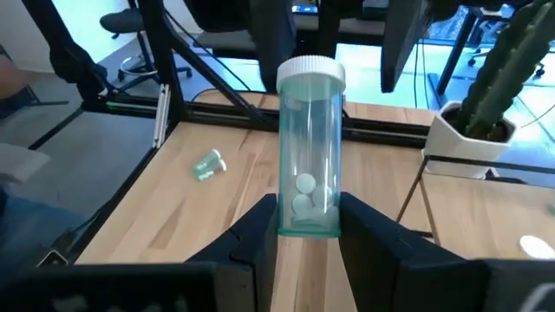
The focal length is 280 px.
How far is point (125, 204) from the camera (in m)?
0.535
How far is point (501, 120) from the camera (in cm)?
50.9
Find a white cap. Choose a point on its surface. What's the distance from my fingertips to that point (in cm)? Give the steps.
Where the fingertips would meet: pixel (310, 203), depth ≈ 10.9 cm
White cap: pixel (307, 64), depth ≈ 10.8 cm
Forward = object depth − fingertip depth = 10.8 − 10.9 = -0.1 cm
Right of the fingertips ≈ -0.1 cm
Down from the fingertips ≈ -5.3 cm
Distance = √(forward² + right² + down²) = √((-0.1)² + (-0.1)² + (-5.3)²) = 5.3 cm
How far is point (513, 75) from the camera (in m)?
0.413
